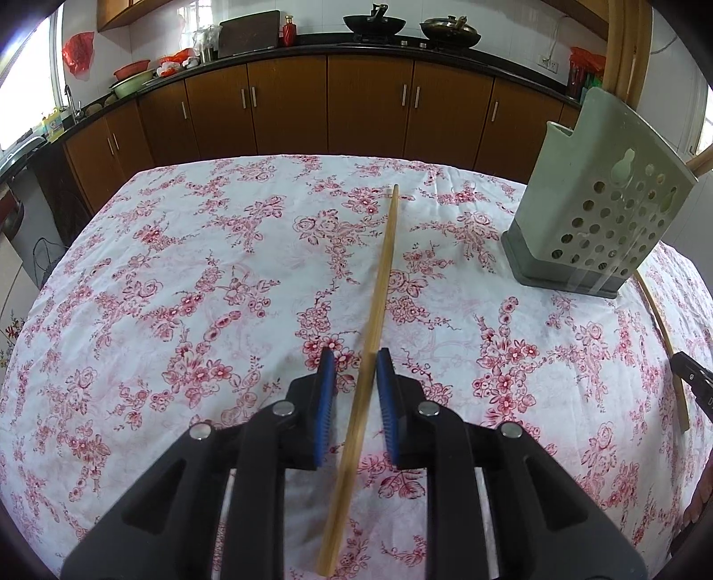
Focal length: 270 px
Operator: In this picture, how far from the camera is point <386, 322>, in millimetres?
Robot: 147 mm
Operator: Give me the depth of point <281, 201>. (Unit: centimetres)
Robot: 21.6 cm
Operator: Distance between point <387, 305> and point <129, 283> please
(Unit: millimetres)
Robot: 188 mm
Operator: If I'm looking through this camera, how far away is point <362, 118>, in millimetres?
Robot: 1106 mm
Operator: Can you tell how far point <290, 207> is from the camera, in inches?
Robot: 8.3 in
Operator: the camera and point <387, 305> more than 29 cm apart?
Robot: no
